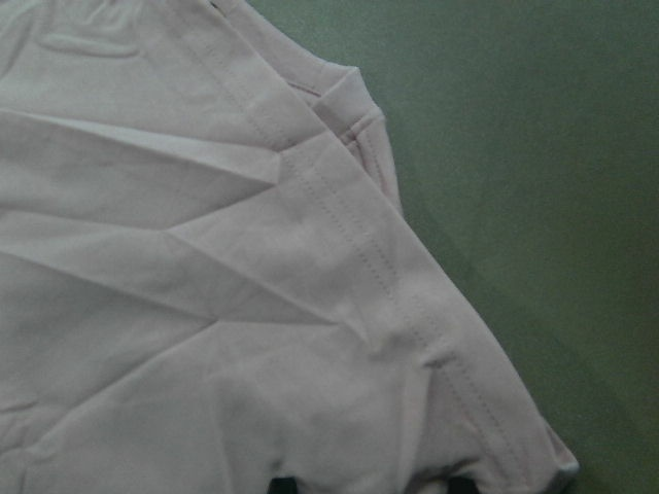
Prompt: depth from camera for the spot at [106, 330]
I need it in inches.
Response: about 7 inches

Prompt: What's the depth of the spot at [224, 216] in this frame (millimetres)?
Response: about 173 millimetres

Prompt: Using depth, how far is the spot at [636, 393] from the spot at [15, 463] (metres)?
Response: about 0.20 metres

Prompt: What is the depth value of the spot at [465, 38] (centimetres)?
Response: about 19 centimetres

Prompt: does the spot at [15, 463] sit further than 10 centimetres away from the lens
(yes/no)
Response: yes

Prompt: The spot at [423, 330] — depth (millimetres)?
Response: about 157 millimetres

